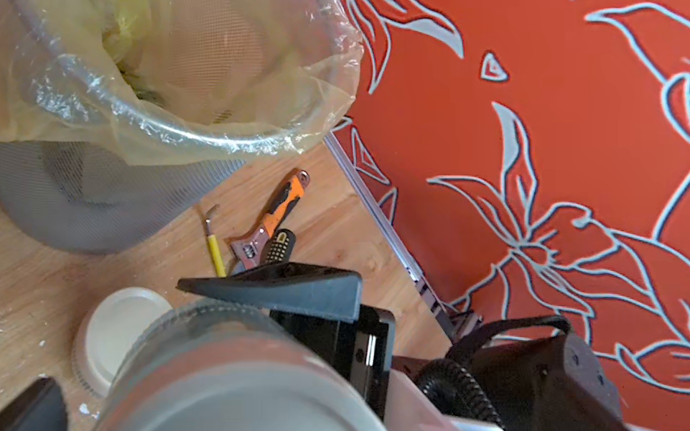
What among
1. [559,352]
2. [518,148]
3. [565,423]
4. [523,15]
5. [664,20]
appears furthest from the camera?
[518,148]

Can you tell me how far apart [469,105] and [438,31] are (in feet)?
0.367

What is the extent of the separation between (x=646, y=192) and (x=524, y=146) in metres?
0.147

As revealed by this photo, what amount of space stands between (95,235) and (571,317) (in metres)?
0.660

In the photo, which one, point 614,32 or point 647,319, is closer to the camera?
point 614,32

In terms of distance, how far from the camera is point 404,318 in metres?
0.754

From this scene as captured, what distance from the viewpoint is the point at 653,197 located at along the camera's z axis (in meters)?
0.643

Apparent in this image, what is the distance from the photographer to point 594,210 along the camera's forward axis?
0.688 metres

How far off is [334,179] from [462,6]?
0.303 metres

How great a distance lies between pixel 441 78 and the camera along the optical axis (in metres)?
0.721

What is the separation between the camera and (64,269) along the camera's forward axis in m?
0.463

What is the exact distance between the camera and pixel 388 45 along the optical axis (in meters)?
0.745

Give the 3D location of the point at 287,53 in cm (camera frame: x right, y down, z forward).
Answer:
(-5.3, -13.9, 42.0)

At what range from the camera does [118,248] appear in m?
0.498

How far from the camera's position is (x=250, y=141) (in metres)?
0.304

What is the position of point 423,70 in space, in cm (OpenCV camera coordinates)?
(11.8, -21.1, 73.1)

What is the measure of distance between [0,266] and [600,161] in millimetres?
690

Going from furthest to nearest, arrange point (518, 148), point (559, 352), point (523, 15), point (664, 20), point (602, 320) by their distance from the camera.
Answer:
point (602, 320), point (518, 148), point (523, 15), point (664, 20), point (559, 352)

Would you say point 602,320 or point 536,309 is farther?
point 536,309

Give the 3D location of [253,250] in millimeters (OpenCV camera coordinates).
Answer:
(-115, 37, 607)

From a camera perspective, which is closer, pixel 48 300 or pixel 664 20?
pixel 48 300

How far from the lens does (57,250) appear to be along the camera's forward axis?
0.464m

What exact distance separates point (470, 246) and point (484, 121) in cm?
20.1
